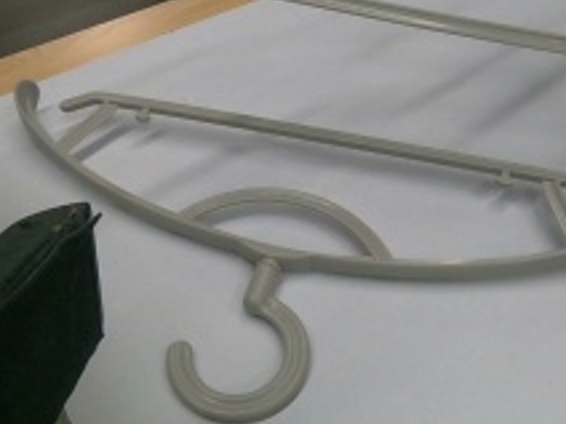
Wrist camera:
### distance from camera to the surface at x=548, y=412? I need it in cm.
Approximately 24.8 centimetres.

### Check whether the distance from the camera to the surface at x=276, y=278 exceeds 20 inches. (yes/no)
no

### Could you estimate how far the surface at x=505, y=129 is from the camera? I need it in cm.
Somewhere near 39.1 centimetres.

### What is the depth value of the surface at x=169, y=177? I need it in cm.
35.8 centimetres from the camera.

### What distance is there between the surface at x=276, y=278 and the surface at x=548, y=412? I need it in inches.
Somewhere around 5.4 inches.

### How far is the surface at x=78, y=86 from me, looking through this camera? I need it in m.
It's about 0.433 metres away.

